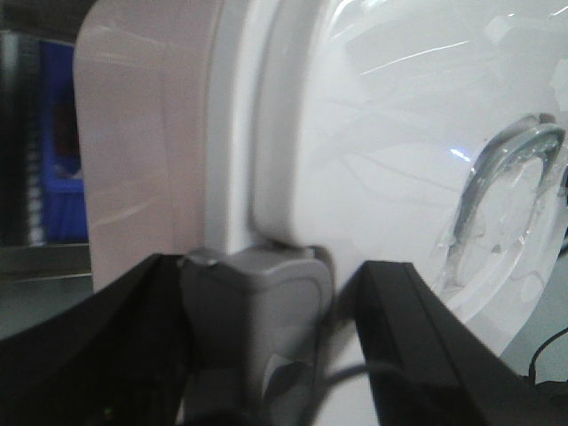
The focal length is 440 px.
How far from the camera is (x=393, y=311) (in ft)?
0.293

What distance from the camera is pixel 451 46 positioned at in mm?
119

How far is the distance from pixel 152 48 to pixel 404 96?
6.5 centimetres

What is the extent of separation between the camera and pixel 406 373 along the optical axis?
0.072 meters

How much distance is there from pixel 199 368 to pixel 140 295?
0.022 m

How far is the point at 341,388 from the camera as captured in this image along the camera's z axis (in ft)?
0.515

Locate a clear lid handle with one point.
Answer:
(515, 186)

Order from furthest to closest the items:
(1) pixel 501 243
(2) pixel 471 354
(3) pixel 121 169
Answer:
1. (1) pixel 501 243
2. (3) pixel 121 169
3. (2) pixel 471 354

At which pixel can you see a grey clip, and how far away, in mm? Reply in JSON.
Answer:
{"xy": [258, 280], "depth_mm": 86}

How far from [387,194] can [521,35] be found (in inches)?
2.86

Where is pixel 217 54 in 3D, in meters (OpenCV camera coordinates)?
(-0.011, -0.029, 0.092)

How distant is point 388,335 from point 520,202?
159 millimetres

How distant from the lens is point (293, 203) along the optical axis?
95 mm

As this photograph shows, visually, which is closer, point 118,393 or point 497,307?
point 118,393

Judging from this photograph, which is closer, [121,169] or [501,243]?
[121,169]

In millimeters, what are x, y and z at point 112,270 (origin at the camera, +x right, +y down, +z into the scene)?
(-56, 27, 153)

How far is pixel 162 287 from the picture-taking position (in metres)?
0.099

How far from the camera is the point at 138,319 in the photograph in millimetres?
89

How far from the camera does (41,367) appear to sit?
6.3cm
